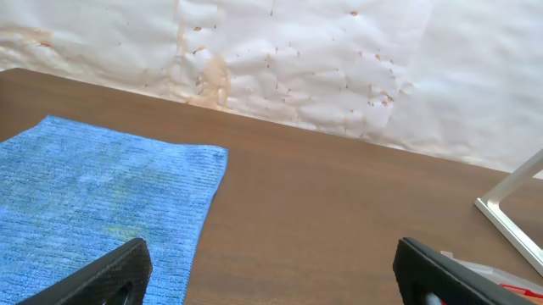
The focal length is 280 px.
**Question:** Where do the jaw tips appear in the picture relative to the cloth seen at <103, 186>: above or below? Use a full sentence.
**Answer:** In the picture, the jaw tips are below the cloth seen at <103, 186>.

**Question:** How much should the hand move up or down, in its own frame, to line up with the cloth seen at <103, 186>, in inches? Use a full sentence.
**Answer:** In the gripper's frame, the vertical correction needed to align with the cloth seen at <103, 186> is 4.4 in down.

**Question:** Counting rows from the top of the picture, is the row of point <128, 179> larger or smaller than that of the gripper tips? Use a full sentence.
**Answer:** The row number is smaller for point <128, 179>.

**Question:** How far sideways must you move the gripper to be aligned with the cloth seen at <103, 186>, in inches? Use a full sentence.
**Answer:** The side offset from the fingertips to the cloth seen at <103, 186> works out to 8.4 in left.

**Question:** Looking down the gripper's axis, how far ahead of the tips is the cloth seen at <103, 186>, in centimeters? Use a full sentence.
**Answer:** The fingertips would draw even with the cloth seen at <103, 186> after a forward move of 19.7 cm.

